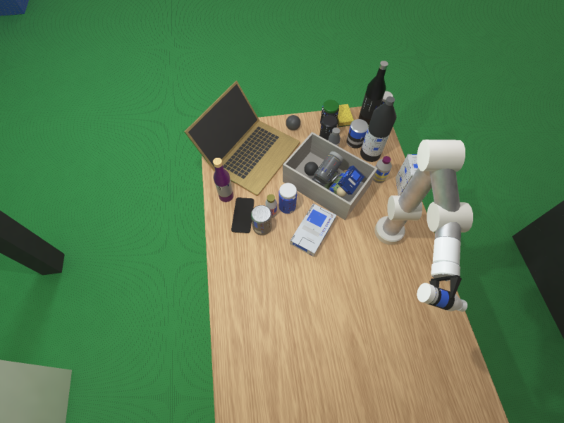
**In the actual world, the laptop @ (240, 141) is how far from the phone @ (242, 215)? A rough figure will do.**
0.4 m

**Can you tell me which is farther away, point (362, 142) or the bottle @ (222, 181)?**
point (362, 142)

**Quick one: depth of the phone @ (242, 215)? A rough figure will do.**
1.4 m

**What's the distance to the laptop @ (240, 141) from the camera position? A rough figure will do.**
1.5 m

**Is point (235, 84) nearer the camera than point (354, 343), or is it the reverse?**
point (354, 343)

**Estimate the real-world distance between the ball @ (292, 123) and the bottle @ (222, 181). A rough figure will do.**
0.5 m

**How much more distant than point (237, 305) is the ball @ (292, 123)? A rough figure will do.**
0.3 m

